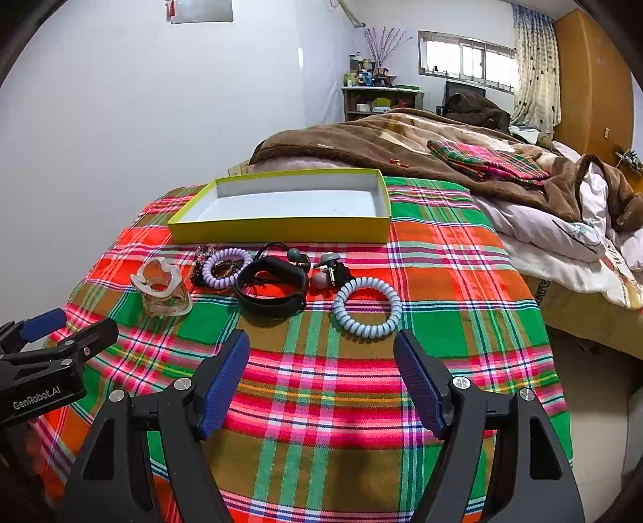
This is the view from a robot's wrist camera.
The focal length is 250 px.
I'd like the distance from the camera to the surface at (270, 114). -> 1291 mm
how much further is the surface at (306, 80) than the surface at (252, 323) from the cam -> 1249 mm
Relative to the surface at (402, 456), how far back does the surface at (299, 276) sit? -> 101 mm
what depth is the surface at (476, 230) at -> 268 mm
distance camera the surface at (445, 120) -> 1328 mm
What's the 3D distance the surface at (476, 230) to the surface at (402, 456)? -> 272 mm
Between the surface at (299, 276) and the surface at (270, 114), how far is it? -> 1483 mm
